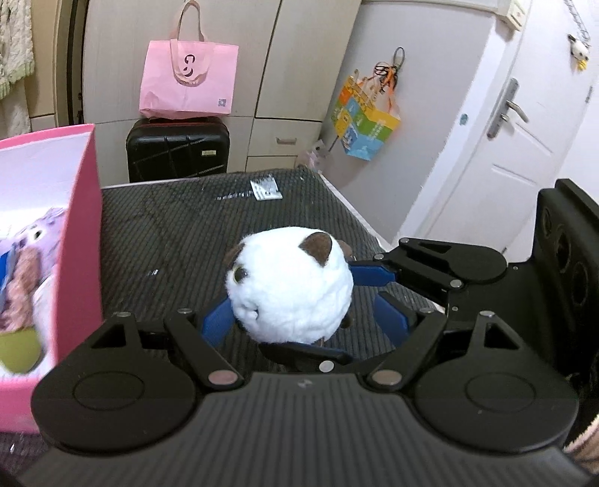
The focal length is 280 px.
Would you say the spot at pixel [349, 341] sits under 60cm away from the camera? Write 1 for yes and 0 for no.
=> 1
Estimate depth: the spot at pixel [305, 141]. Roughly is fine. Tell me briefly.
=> Close to 129cm.
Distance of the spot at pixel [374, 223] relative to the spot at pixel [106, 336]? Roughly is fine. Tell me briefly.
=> Straight line: 100cm.
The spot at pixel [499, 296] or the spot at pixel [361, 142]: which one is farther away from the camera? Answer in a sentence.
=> I think the spot at pixel [361, 142].
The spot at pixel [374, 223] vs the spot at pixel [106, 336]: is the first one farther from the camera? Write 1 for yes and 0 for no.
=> 1
